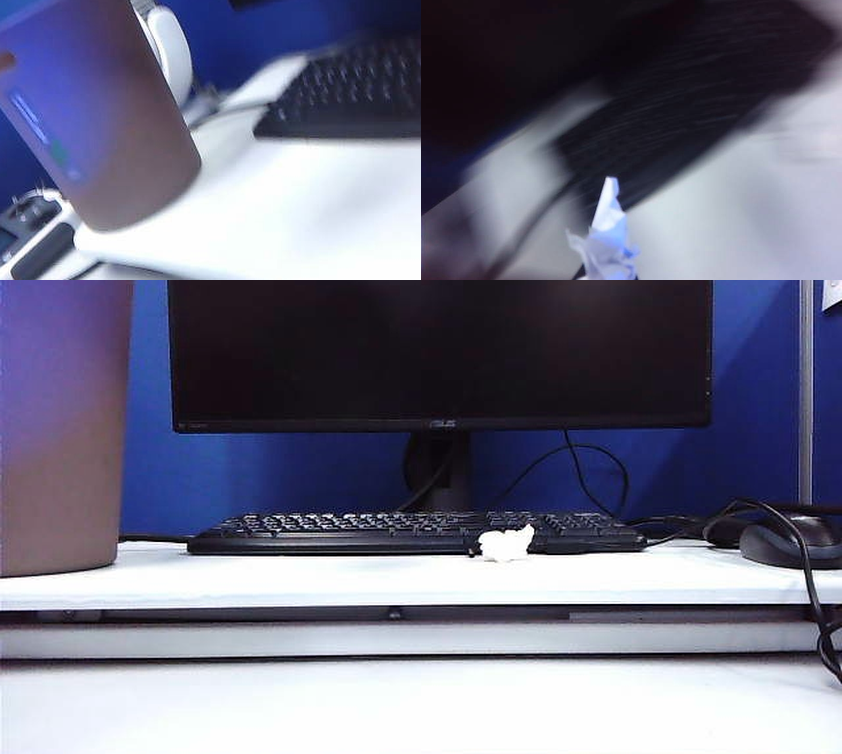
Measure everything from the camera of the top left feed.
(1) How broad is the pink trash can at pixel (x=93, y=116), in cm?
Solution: 16.7 centimetres
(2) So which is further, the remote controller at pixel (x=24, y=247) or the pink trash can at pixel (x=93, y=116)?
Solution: The remote controller
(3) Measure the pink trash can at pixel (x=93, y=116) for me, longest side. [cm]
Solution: 25.4 centimetres
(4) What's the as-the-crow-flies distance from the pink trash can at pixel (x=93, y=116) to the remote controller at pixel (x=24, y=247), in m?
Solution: 0.274 metres
